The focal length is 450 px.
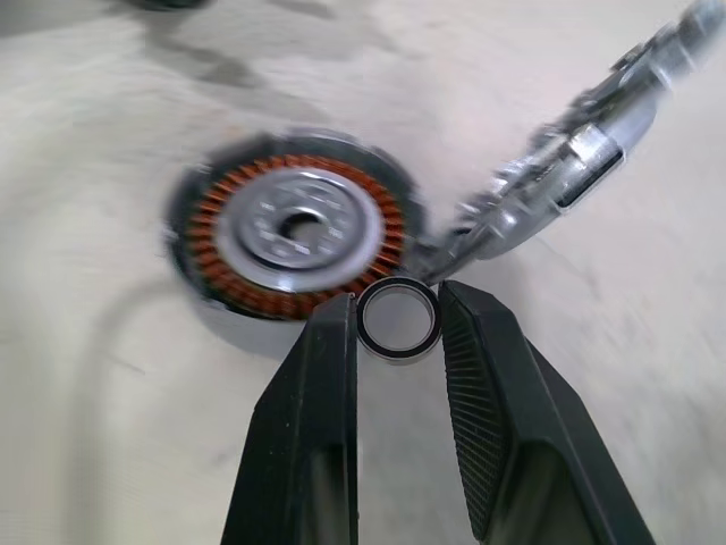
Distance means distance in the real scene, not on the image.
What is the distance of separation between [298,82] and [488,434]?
222 millimetres

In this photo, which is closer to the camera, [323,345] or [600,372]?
[323,345]

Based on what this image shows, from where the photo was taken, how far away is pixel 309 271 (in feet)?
0.49

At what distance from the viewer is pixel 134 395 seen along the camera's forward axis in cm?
14.5

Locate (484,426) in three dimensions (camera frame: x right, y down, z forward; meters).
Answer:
(0.019, 0.023, 0.067)

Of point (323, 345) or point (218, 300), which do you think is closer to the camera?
point (323, 345)

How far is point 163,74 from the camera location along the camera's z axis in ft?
0.78

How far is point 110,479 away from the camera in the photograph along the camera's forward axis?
131mm

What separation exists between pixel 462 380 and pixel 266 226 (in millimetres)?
101

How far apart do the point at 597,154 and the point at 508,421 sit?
7.2 cm

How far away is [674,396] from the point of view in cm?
15.7

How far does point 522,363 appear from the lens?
0.219ft

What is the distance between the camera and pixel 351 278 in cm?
14.8

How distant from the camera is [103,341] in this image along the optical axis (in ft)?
0.51

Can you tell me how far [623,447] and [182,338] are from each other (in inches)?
6.08

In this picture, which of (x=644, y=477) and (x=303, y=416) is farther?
(x=644, y=477)

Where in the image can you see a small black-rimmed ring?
[397,319]

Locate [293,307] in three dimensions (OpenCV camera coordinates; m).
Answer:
(-0.021, 0.011, 0.146)
